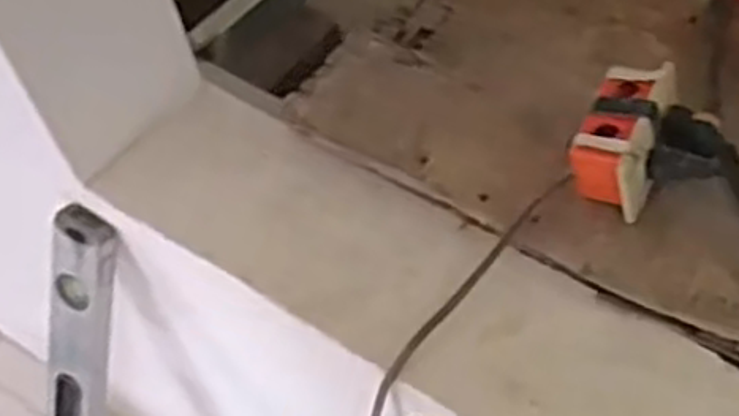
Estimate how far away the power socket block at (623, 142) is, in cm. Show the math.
Edge pixels: (671, 62), (624, 220)
Actual size ≈ 13.2 cm
Size in the image = sqrt((671 - 624)^2 + (220 - 62)^2) = 165 px
Focal length ≈ 1030 px
Distance from the camera = focal length * actual size / size in the image = 1030 * 13.2 / 165 = 82.4 cm
